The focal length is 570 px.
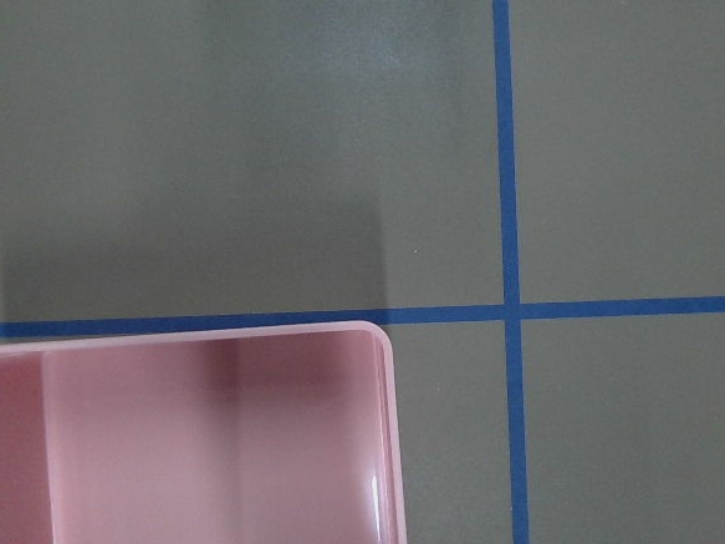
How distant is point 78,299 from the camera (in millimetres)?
386

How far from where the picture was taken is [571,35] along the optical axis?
1.211 ft

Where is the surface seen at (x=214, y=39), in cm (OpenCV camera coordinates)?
(-9.8, -15.5, 38.0)

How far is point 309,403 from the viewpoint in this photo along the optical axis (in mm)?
377

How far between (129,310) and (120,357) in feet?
0.104

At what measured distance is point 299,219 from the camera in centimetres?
37.8

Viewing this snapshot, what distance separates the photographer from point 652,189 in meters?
0.367

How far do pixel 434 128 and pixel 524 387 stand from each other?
0.583 ft

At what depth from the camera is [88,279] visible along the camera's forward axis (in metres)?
0.385

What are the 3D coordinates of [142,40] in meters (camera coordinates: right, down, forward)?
(-0.147, -0.155, 0.383)

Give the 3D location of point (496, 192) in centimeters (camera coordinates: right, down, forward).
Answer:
(8.7, -5.2, 37.2)

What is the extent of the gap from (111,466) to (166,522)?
0.052 metres

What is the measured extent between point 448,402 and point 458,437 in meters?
0.023

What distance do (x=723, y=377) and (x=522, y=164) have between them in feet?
0.611

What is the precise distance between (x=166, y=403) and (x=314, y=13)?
0.904 feet

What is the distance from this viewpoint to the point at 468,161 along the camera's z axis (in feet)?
1.223

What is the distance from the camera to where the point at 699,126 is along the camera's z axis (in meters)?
0.366

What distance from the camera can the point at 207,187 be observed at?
15.00 inches
